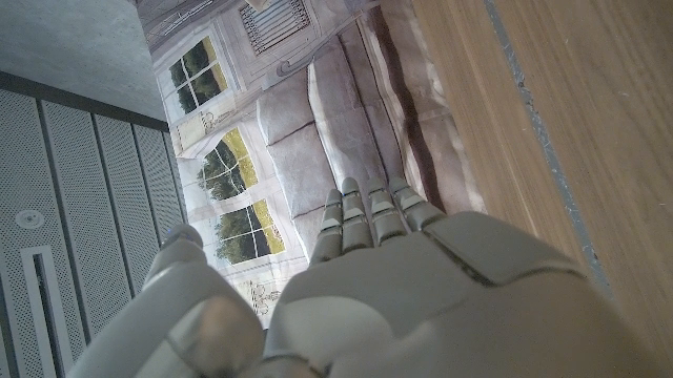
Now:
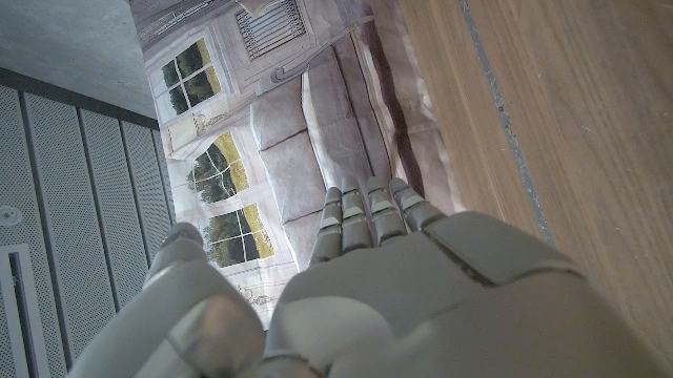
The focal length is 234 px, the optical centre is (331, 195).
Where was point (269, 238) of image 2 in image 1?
[280, 234]
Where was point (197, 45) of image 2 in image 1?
[202, 43]
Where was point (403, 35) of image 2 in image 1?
[410, 19]
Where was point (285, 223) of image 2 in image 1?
[295, 217]
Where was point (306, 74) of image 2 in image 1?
[312, 65]
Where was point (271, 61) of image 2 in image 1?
[277, 55]
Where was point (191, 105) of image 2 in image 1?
[199, 103]
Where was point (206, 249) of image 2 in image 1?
[216, 247]
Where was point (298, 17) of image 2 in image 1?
[302, 8]
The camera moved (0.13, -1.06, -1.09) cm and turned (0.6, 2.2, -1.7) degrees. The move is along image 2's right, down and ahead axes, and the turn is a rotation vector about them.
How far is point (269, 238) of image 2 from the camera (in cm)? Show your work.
In image 1: (280, 234)
Lens distortion: small
Corrected for the turn = (280, 234) rotated by (-0.6, -2.2, 1.7) degrees = (269, 235)
Shift in y = 235 - 238 = -3 px, too small to triangulate
Depth by eye ≈ 64.7 cm
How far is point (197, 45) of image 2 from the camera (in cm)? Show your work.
In image 1: (202, 43)
Lens distortion: small, but non-square pixels can throw off triangulation
Depth by eye ≈ 74.9 cm
